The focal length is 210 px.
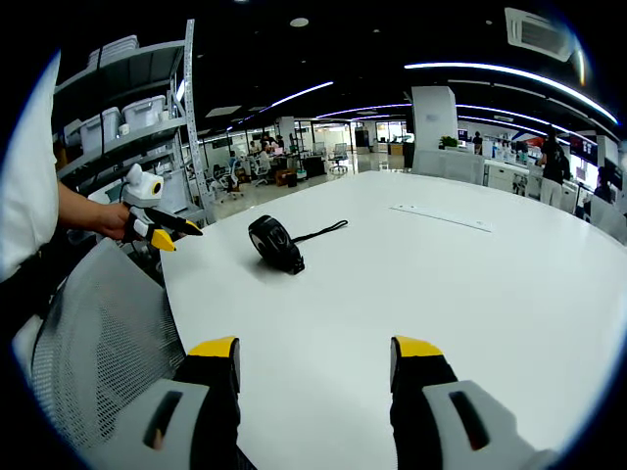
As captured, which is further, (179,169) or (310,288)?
(179,169)

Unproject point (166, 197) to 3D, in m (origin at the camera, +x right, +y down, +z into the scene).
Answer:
(-0.910, -0.275, 0.982)

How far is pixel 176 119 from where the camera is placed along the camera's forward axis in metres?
0.74

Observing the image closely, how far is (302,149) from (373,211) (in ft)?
17.55

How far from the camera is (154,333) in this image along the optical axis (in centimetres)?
21.0

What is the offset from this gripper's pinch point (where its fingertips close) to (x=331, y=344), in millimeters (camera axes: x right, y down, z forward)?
(12, 49, 81)

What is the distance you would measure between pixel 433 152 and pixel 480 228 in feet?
2.62

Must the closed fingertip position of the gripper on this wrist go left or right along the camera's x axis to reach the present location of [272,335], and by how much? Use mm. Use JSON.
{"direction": "left", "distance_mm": 57}

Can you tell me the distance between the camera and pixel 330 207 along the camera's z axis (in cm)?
62.9

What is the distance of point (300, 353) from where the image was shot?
0.653 feet

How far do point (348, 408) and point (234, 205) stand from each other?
3941mm

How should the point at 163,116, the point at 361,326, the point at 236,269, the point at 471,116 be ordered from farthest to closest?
the point at 471,116
the point at 163,116
the point at 236,269
the point at 361,326

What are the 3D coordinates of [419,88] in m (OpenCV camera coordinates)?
(2.572, -3.873, 3.628)

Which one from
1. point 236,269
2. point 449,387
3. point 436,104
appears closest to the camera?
point 449,387

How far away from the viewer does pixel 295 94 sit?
426.1 cm

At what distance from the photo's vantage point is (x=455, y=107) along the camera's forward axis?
3.44 metres

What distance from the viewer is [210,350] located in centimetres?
8.1

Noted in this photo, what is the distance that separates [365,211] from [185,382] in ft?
1.82

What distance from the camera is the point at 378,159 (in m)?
5.19

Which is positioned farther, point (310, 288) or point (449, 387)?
point (310, 288)

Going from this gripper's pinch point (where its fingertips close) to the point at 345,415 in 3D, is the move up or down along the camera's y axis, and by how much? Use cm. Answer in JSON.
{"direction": "down", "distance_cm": 8.7}

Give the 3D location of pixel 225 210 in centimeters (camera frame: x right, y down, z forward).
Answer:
(-165.7, -59.6, 346.5)

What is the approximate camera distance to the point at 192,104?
0.76 meters

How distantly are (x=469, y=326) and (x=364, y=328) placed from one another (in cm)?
13.3

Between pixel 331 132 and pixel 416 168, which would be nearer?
pixel 416 168

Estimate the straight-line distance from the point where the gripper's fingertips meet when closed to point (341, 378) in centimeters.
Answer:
8.2

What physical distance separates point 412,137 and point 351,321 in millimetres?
5841
